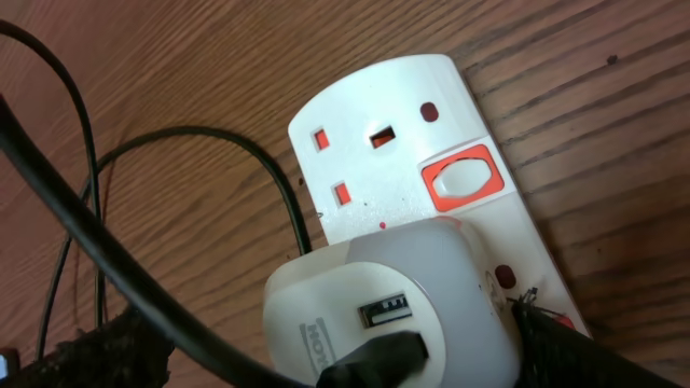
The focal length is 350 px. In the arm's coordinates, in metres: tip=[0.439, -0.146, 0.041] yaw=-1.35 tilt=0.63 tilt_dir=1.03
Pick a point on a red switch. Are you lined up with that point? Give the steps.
Red switch: pixel (464, 180)
Where the gripper would land if lowered vertically: (341, 320)
Offset right in the picture ≈ 0.027 m
Offset up in the picture ≈ 0.038 m
Picture right, in the arm's axes = (cos(yaw), sin(yaw)) = (cos(-1.35), sin(-1.35)) = (0.219, -0.976)
Picture up, in the arm's axes = (-sin(yaw), cos(yaw)) = (0.976, 0.219)
Move = offset right · picture right + offset up · picture up = 0.027 · (0.219, -0.976) + 0.038 · (0.976, 0.219) = (0.043, -0.018) m
Target = tip + move = (0.439, -0.146) + (0.043, -0.018) = (0.482, -0.164) m
Length of the move = √(0.043² + (-0.018)²) = 0.047 m
Lined up (within 0.02 m)? 0.047 ≥ 0.02, so no
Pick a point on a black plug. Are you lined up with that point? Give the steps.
Black plug: pixel (376, 361)
Where the gripper would land if lowered vertically: (341, 320)
Offset right in the picture ≈ 0.019 m
Offset up in the picture ≈ 0.004 m
Picture right, in the arm's axes = (cos(yaw), sin(yaw)) = (cos(-1.35), sin(-1.35)) = (0.219, -0.976)
Picture up, in the arm's axes = (-sin(yaw), cos(yaw)) = (0.976, 0.219)
Move = offset right · picture right + offset up · picture up = 0.019 · (0.219, -0.976) + 0.004 · (0.976, 0.219) = (0.008, -0.018) m
Target = tip + move = (0.439, -0.146) + (0.008, -0.018) = (0.447, -0.164) m
Length of the move = √(0.008² + (-0.018)²) = 0.01970 m
Lined up (within 0.02 m)? 0.01970 < 0.02, so yes
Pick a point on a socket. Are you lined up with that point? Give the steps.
Socket: pixel (367, 119)
Where the gripper would land if lowered vertically: (341, 320)
Offset right in the picture ≈ -0.005 m (measured in the arm's xy plane; from this camera angle, the point appears right of the landing spot)
Offset up in the picture ≈ 0.060 m
Picture right, in the arm's axes = (cos(yaw), sin(yaw)) = (cos(-1.35), sin(-1.35)) = (0.219, -0.976)
Picture up, in the arm's axes = (-sin(yaw), cos(yaw)) = (0.976, 0.219)
Move = offset right · picture right + offset up · picture up = -0.005 · (0.219, -0.976) + 0.060 · (0.976, 0.219) = (0.057, 0.018) m
Target = tip + move = (0.439, -0.146) + (0.057, 0.018) = (0.496, -0.128) m
Length of the move = √(0.057² + 0.018²) = 0.060 m
Lined up (within 0.02 m)? 0.060 ≥ 0.02, so no
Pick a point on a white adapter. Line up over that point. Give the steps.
White adapter: pixel (453, 274)
Where the gripper would land if lowered vertically: (341, 320)
Offset right in the picture ≈ 0.029 m
Offset up in the picture ≈ 0.017 m
Picture right, in the arm's axes = (cos(yaw), sin(yaw)) = (cos(-1.35), sin(-1.35)) = (0.219, -0.976)
Picture up, in the arm's axes = (-sin(yaw), cos(yaw)) = (0.976, 0.219)
Move = offset right · picture right + offset up · picture up = 0.029 · (0.219, -0.976) + 0.017 · (0.976, 0.219) = (0.023, -0.025) m
Target = tip + move = (0.439, -0.146) + (0.023, -0.025) = (0.462, -0.171) m
Length of the move = √(0.023² + (-0.025)²) = 0.034 m
Lined up already (within 0.02 m)? 0.034 ≥ 0.02, so no
